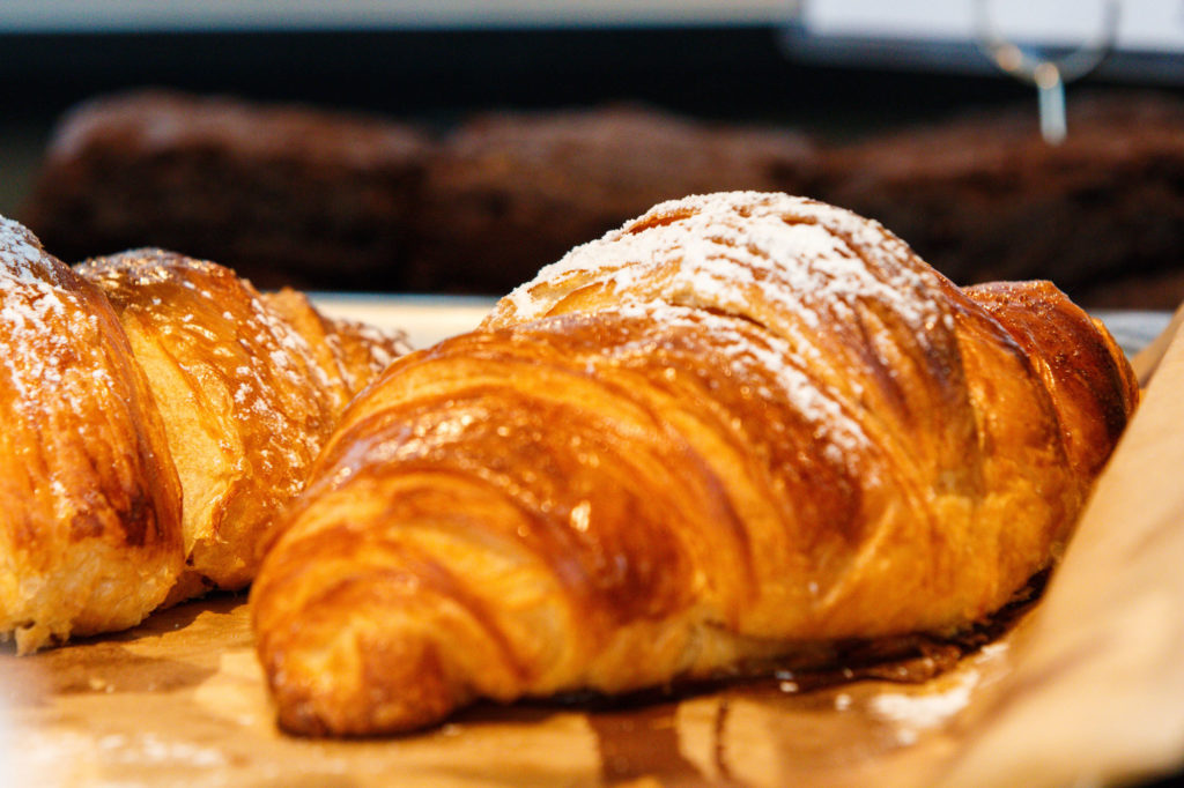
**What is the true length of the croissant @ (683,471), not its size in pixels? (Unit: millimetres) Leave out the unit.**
126

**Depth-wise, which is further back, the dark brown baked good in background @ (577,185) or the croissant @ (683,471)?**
dark brown baked good in background

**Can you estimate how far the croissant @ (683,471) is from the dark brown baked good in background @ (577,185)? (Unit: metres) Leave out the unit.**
0.255

